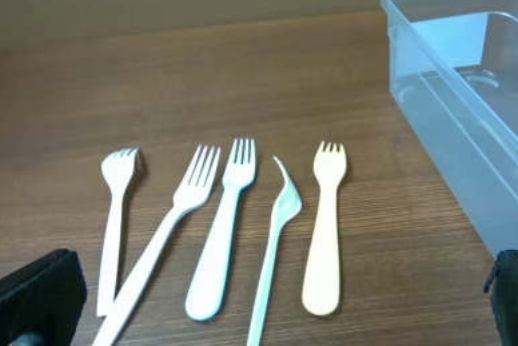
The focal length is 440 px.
Should the arm shift up or down, in the image from its camera, to be aimed at the white fork seen at [207, 285]?
down

Which way is the white fork seen at [207, 285] from the fingertips, left or right, and how far? Say it as you would aloud.
left by five centimetres

if the hand moves 8 centimetres straight ahead, does it still fall short of the white fork seen at [207, 285]
yes

